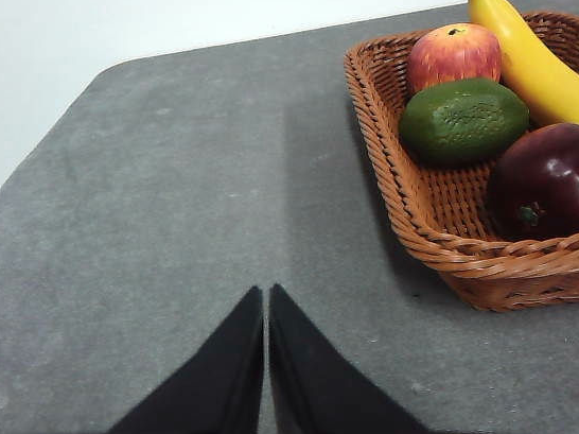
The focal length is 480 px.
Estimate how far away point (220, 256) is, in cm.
31.8
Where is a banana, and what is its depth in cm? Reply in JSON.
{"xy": [557, 93], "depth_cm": 32.5}
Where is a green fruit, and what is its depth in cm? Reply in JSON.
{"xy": [465, 120], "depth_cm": 30.7}
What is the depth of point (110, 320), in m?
0.286
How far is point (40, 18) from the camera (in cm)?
69.6
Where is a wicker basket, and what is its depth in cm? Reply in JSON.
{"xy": [424, 228], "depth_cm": 21.2}
